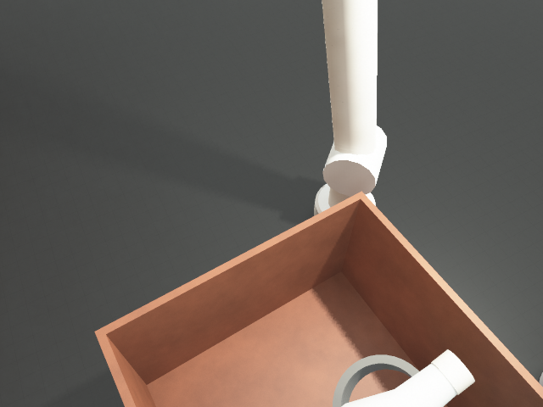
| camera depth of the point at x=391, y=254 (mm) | 490 |
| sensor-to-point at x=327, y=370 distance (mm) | 552 |
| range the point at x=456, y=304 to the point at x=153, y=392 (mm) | 352 |
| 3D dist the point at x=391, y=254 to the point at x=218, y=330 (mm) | 219 |
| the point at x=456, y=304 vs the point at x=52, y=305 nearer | point at x=456, y=304 |
